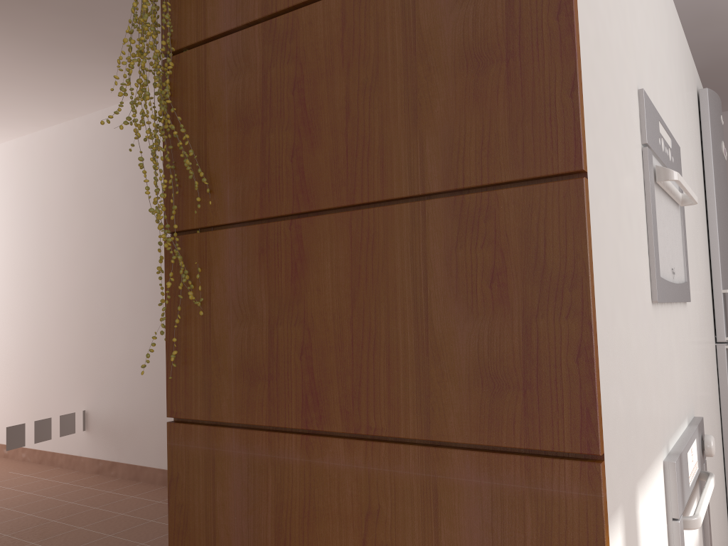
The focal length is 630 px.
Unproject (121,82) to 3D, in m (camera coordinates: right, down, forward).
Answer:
(-1.50, -1.18, 3.90)

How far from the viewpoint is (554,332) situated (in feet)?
2.99

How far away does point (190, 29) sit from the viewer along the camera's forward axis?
1.36m

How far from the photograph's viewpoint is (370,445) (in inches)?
42.3

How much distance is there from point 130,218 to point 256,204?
323cm

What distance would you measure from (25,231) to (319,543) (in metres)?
4.58

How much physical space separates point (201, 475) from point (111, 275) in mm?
3290

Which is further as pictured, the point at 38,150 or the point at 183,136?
the point at 38,150

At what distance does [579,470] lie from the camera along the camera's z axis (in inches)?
34.9

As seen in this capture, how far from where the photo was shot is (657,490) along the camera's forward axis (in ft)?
4.01

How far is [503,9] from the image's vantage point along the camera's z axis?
971 millimetres

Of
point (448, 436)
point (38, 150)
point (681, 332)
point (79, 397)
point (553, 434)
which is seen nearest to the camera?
point (553, 434)

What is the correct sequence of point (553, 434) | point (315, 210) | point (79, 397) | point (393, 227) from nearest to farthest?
point (553, 434) < point (393, 227) < point (315, 210) < point (79, 397)

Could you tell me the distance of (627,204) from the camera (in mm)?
1156

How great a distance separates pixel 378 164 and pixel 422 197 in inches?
3.9

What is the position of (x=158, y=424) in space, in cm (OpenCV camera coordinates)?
(-128, 95, 394)

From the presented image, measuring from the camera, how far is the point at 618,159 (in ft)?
3.64

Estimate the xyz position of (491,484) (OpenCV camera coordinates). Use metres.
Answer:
(0.19, 0.32, 0.95)

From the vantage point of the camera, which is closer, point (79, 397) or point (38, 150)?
point (79, 397)

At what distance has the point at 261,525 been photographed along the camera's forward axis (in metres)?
1.20

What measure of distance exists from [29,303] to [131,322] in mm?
1225

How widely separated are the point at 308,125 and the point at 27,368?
448cm

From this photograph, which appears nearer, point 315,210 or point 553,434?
point 553,434
